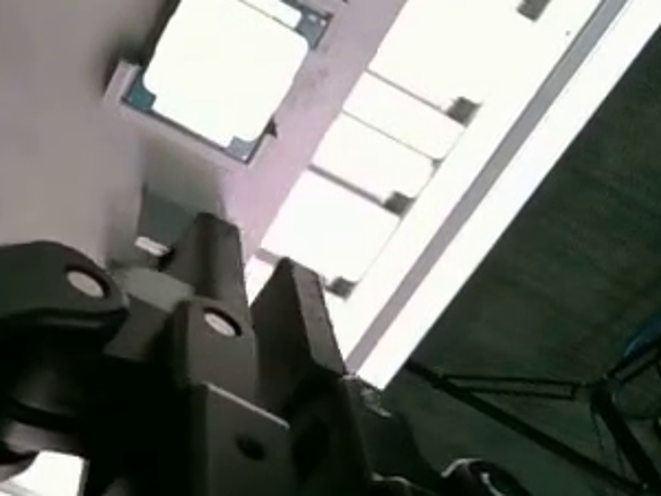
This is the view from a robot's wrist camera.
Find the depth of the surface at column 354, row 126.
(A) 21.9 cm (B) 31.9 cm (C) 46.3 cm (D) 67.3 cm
(B)
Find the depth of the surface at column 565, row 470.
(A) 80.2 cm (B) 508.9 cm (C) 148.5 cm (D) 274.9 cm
(C)
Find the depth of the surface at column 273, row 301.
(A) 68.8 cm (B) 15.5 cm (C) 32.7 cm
(B)
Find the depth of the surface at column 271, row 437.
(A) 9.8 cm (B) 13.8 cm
(A)
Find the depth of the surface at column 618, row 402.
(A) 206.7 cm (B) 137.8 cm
(B)
